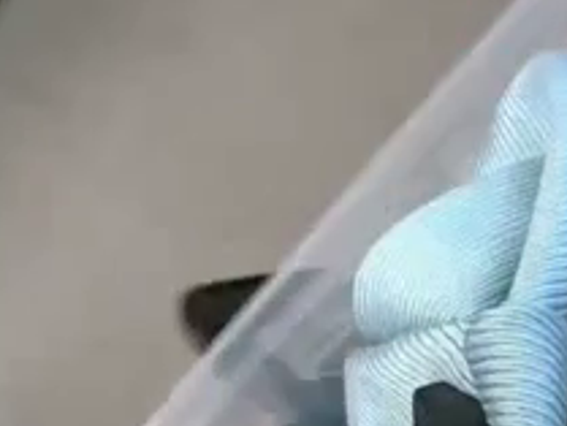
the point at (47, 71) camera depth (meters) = 1.67
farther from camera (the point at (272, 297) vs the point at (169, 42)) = point at (169, 42)
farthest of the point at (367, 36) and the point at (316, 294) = point at (367, 36)
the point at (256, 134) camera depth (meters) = 1.44
